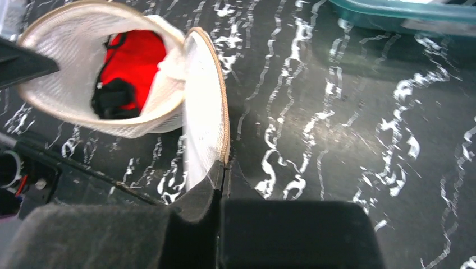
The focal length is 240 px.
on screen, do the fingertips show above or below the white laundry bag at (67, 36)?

below

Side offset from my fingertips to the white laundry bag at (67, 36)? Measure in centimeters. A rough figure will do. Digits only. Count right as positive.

-18

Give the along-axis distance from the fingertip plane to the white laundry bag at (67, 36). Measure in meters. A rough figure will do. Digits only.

0.18

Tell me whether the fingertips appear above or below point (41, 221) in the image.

above

